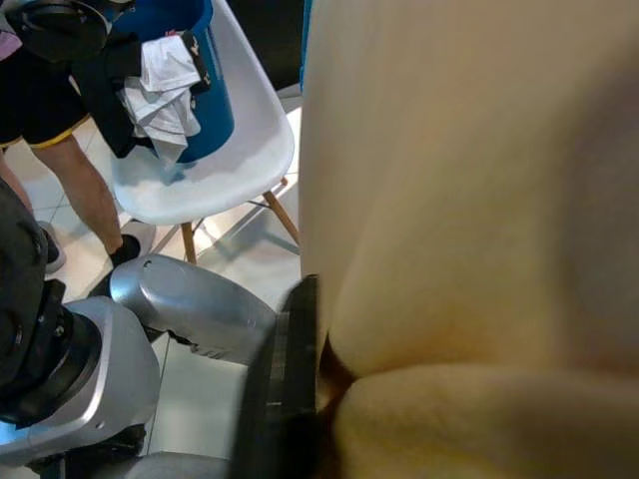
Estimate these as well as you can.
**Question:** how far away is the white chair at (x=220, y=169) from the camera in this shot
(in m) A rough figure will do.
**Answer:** approximately 0.79 m

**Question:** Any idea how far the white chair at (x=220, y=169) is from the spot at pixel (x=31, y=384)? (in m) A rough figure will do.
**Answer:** approximately 0.57 m

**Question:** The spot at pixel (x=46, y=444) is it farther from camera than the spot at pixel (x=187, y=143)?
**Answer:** no

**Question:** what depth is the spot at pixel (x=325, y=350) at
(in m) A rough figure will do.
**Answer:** approximately 0.08 m

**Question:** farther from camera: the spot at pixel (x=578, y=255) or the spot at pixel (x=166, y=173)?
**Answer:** the spot at pixel (x=166, y=173)

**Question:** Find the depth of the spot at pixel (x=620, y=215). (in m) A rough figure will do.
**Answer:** approximately 0.06 m

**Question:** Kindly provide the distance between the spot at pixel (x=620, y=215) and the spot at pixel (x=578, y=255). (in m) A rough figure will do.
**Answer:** approximately 0.01 m

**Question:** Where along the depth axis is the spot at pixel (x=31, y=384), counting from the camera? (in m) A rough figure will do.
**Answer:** approximately 0.26 m

